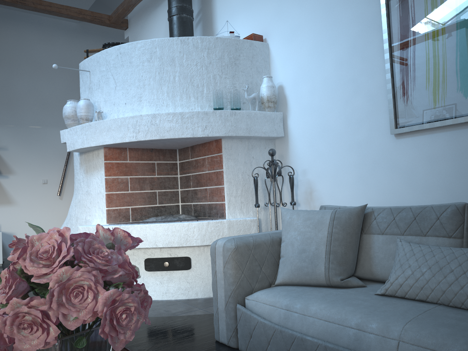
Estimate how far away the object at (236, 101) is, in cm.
359.5
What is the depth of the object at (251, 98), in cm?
365.0
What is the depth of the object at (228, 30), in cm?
386.5
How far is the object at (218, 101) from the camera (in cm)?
353.8
